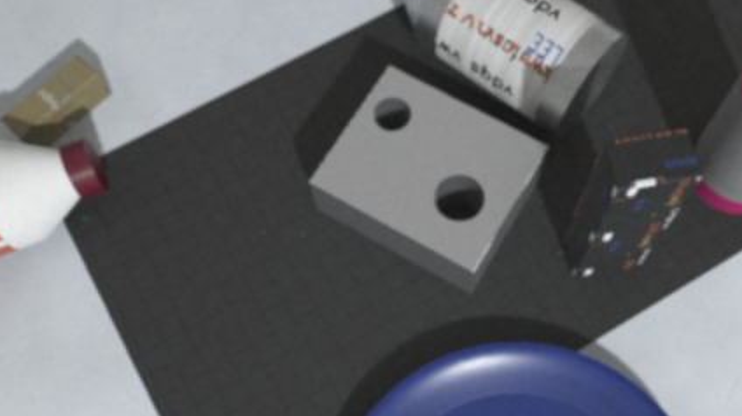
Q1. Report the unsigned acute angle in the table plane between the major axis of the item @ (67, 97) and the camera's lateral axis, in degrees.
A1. 46°

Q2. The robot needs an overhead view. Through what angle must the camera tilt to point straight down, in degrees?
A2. 23°

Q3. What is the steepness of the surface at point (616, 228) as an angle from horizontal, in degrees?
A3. 90°

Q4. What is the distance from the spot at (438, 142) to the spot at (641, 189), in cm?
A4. 12.9 centimeters

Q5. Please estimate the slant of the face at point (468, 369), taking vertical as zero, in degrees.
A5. 62°

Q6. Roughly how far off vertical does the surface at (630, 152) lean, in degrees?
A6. 90°

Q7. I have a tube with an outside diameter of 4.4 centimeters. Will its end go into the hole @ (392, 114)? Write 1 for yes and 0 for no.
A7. 0

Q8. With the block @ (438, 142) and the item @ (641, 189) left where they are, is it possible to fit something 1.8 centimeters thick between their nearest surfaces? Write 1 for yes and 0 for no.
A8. 1

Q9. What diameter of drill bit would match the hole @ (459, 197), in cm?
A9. 2.6 centimeters

